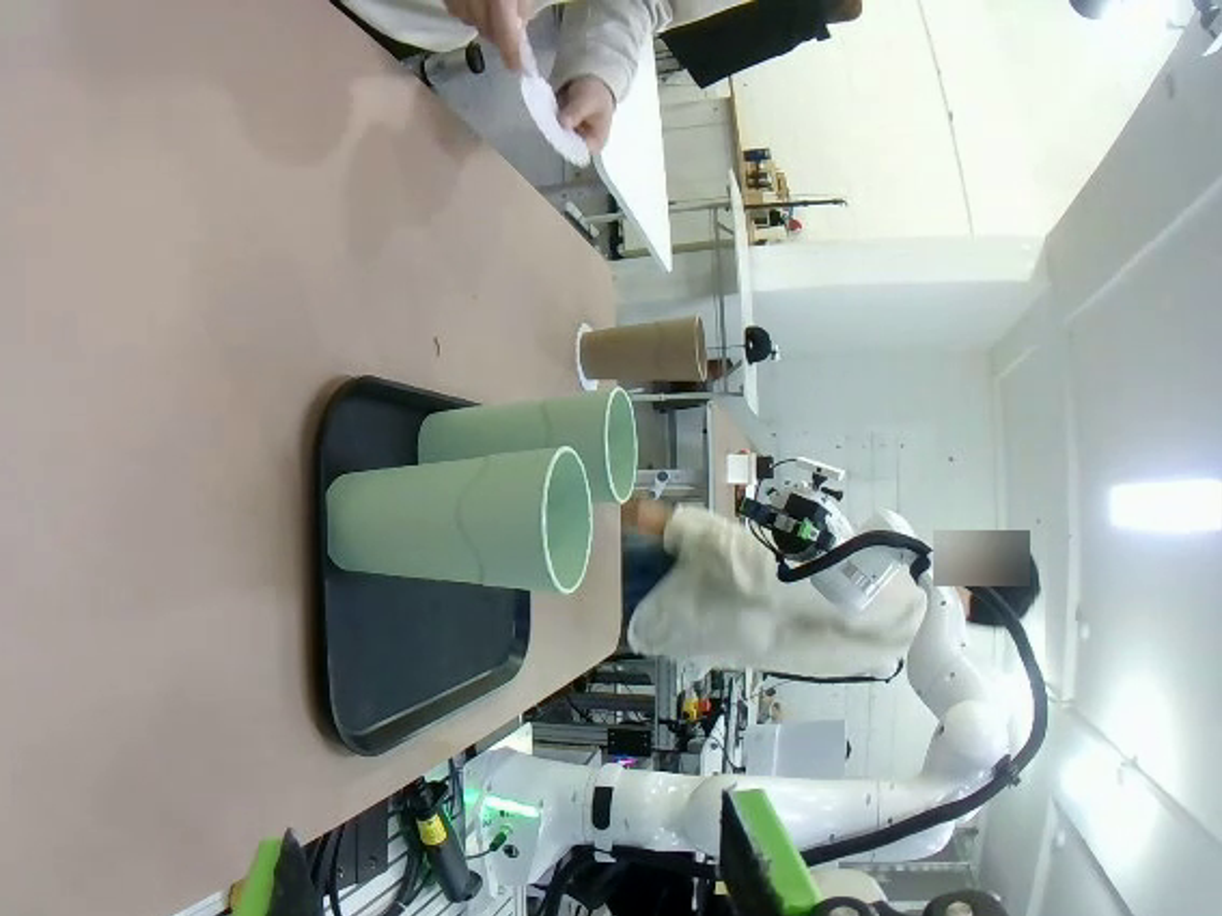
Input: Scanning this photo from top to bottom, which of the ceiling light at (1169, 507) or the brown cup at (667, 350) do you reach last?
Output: the ceiling light
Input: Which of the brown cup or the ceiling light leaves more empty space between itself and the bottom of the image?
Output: the brown cup
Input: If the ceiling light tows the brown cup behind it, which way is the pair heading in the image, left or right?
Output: right
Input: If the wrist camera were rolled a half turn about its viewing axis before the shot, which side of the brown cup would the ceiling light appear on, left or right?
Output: left
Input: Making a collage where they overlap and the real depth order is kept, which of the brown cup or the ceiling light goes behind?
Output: the ceiling light
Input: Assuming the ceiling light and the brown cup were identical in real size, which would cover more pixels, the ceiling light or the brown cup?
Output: the brown cup
